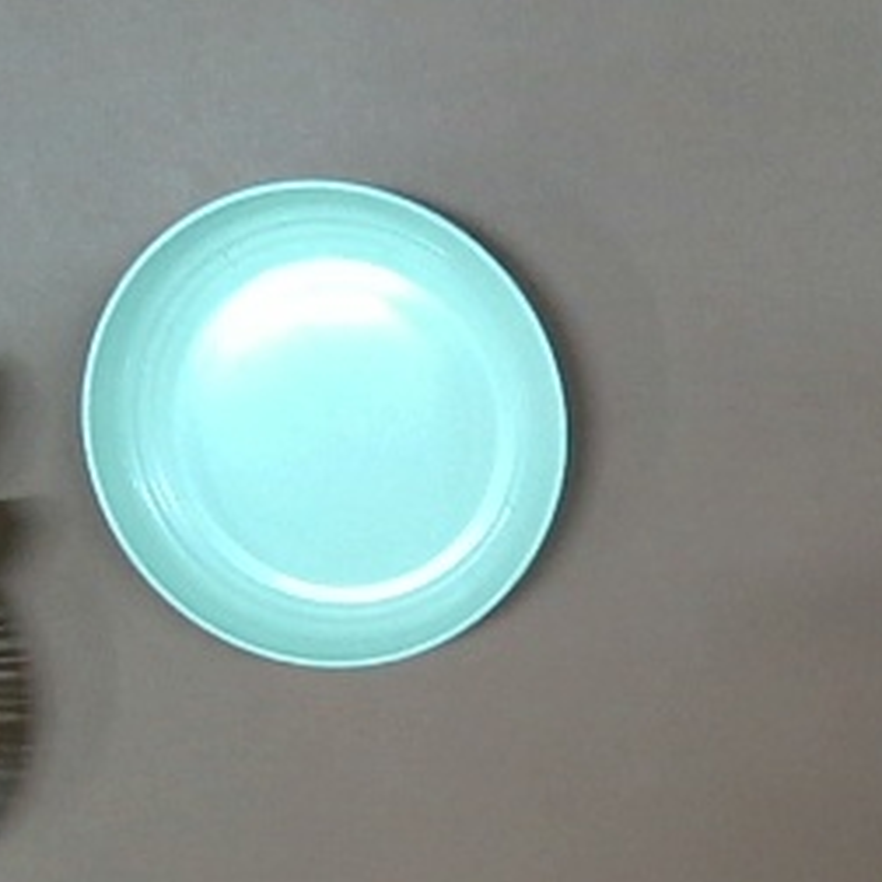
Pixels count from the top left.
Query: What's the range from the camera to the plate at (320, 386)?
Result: 56.8 centimetres
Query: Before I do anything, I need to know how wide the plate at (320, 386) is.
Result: 19.7 centimetres
